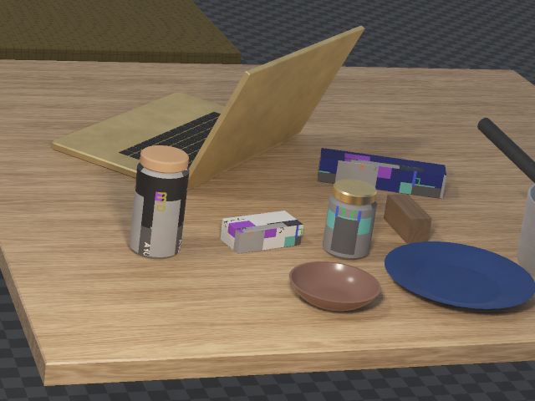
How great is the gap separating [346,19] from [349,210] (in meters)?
4.460

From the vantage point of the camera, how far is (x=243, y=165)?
2.289 metres

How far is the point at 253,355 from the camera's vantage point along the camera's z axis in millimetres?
1751

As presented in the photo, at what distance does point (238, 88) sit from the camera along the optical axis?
2.057 meters

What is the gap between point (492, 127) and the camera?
2224 millimetres

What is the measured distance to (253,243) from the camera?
6.569 ft

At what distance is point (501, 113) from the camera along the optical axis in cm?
267.9

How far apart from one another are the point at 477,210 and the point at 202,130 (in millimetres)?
444

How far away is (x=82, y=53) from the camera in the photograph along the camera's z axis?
375.5 cm

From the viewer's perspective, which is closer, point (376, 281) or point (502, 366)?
point (376, 281)

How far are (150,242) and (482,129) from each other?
1.877 feet

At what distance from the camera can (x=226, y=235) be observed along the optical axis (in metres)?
2.015

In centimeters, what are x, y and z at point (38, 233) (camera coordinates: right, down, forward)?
(-29.6, 4.3, 197.6)

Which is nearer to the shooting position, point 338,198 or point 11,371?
point 338,198

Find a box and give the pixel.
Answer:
(383, 172)

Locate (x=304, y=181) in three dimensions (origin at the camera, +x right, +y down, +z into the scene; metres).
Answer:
(0.055, -0.028, 2.261)

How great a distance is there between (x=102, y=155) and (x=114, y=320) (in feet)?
1.603

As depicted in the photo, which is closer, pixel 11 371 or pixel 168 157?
pixel 168 157
